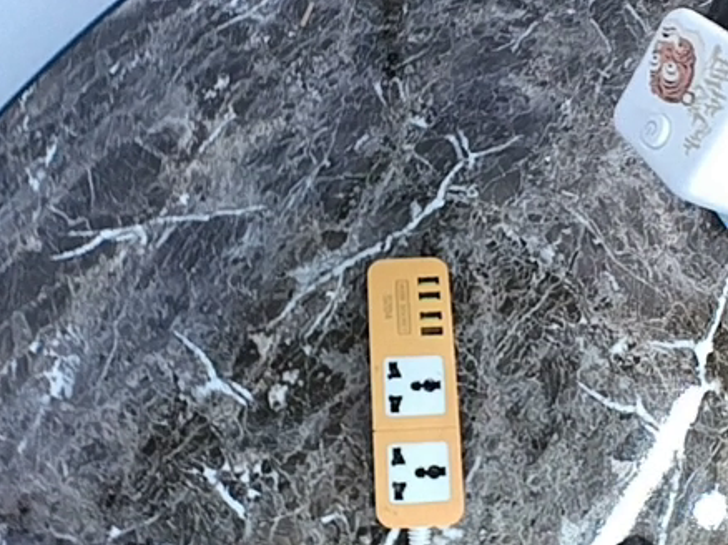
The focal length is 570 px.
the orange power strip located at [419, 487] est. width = 4.7 centimetres
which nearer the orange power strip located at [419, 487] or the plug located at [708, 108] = The plug
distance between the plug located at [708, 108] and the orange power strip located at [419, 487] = 23.7 centimetres
